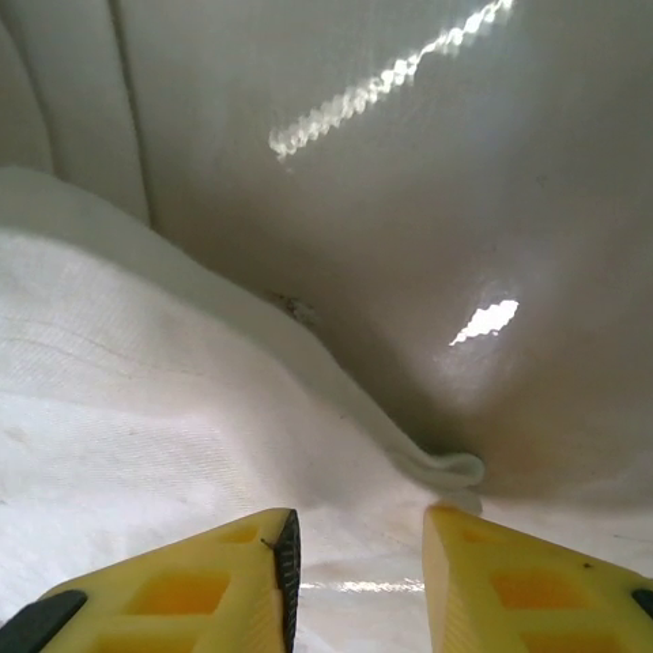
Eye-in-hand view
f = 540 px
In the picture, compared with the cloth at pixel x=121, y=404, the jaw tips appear lower.
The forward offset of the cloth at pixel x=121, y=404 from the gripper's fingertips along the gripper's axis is 2.0 cm.
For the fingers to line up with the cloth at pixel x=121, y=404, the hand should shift 4.7 cm left.
